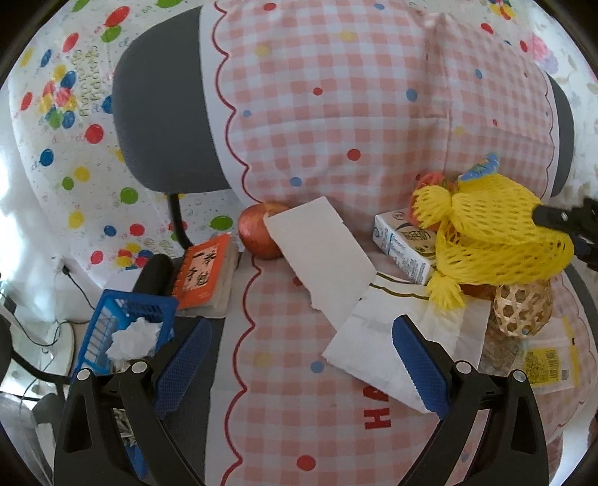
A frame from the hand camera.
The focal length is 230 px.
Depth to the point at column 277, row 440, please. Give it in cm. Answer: 14.5 centimetres
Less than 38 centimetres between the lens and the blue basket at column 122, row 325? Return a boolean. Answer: true
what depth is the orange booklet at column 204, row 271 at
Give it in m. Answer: 0.252 metres
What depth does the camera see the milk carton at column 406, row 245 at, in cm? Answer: 23.6 centimetres
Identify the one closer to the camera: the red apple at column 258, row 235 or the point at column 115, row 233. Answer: the red apple at column 258, row 235
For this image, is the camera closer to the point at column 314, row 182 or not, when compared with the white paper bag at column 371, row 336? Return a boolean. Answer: false
